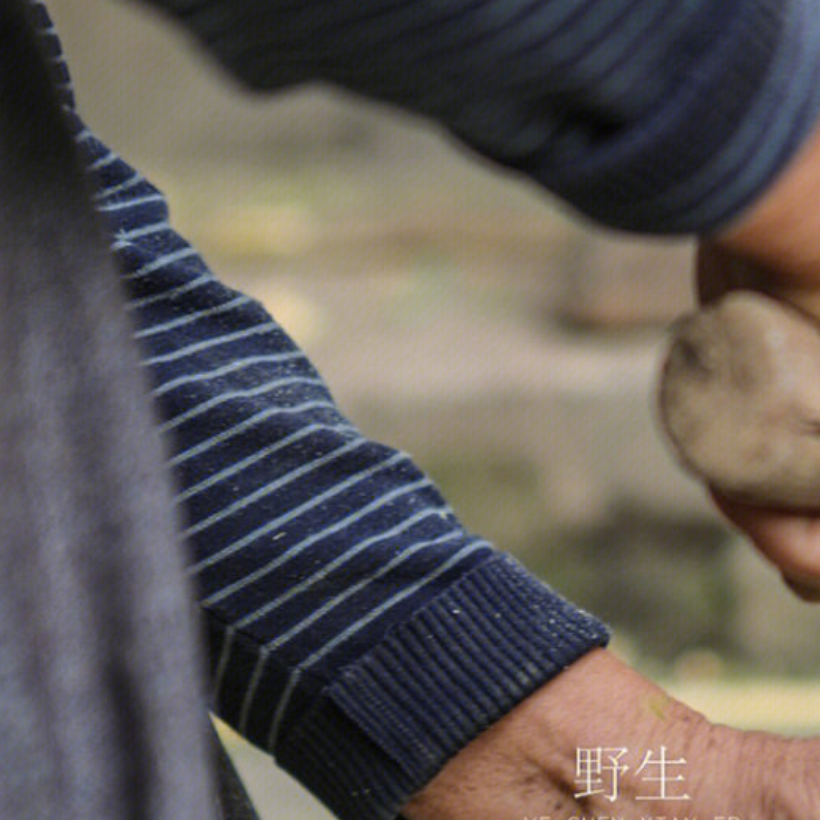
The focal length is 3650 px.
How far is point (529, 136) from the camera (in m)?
0.841
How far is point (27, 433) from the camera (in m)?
0.871
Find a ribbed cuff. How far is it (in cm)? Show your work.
Location: (432, 696)
Edges: (318, 798), (548, 589)
Size in pixels = √((548 − 318)² + (798 − 589)²) = 311 px
Real size ≈ 9.2 cm
Depth = focal length × real size ÷ size in pixels = 3650 × 9.2 ÷ 311 = 108.0 cm
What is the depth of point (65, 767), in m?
0.865
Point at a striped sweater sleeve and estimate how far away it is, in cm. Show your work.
Location: (323, 546)
Edges: (79, 139), (446, 757)
Size in pixels = √((446 − 79)² + (757 − 139)²) = 719 px
Real size ≈ 21.4 cm
Depth = focal length × real size ÷ size in pixels = 3650 × 21.4 ÷ 719 = 108.6 cm
